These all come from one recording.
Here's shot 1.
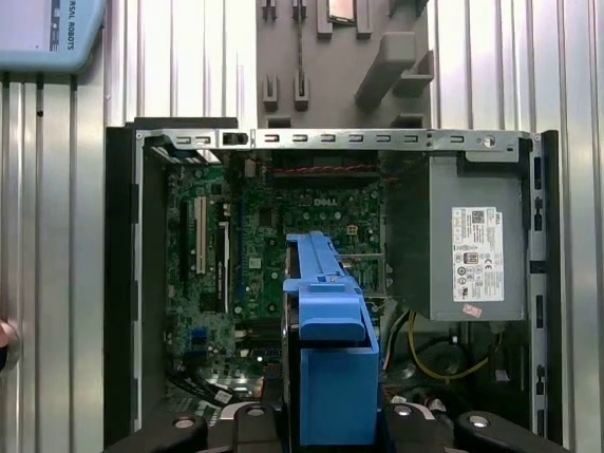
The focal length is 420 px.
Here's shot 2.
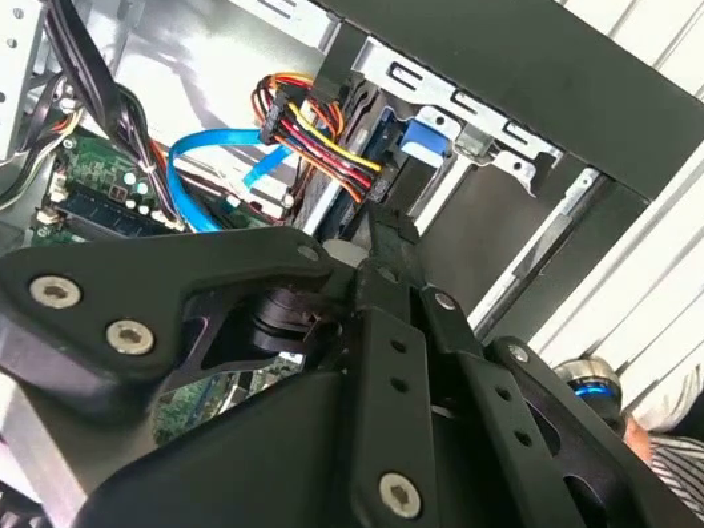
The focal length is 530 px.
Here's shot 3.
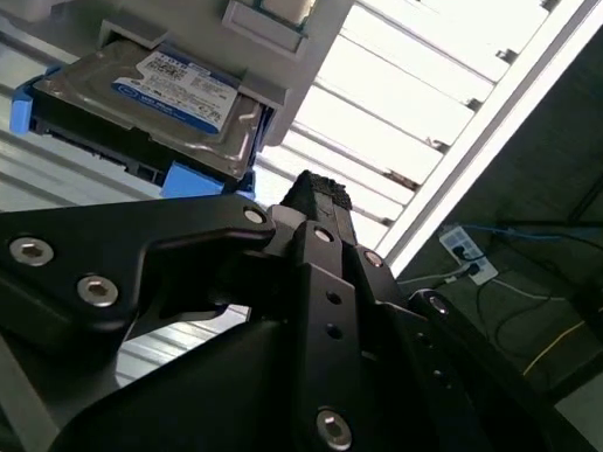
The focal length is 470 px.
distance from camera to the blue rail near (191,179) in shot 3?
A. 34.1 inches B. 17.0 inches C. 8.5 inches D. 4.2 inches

C

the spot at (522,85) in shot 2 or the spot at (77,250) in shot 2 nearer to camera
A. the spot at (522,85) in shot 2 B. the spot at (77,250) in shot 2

B

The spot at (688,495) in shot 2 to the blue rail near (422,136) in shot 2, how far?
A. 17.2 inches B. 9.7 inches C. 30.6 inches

C

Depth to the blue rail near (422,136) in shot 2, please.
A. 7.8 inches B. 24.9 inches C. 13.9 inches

A

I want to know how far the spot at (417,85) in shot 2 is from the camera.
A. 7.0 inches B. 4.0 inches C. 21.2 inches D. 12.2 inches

A

